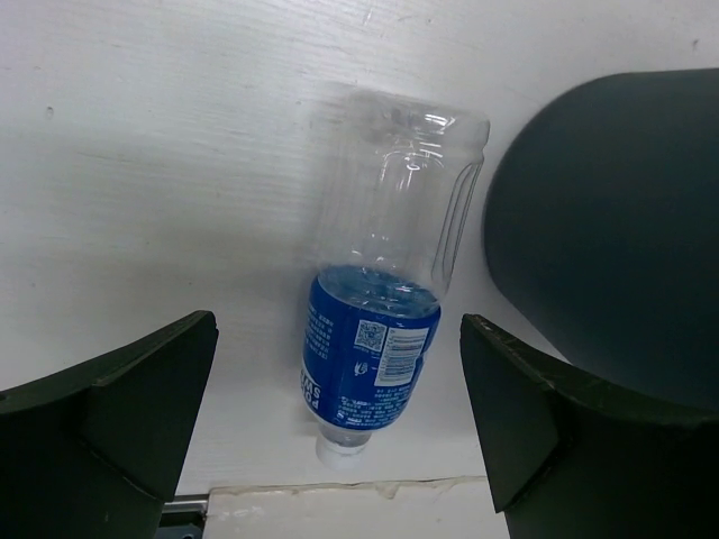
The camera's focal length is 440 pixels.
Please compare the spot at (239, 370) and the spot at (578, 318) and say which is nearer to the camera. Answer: spot at (578, 318)
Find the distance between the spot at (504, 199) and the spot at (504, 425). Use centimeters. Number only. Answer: 17.2
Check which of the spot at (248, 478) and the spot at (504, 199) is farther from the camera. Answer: spot at (248, 478)
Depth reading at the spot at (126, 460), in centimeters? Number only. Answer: 9.5
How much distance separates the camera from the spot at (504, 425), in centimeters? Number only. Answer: 10.5
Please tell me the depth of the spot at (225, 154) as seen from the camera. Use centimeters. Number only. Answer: 21.1
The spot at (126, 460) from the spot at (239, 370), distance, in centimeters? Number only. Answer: 17.3
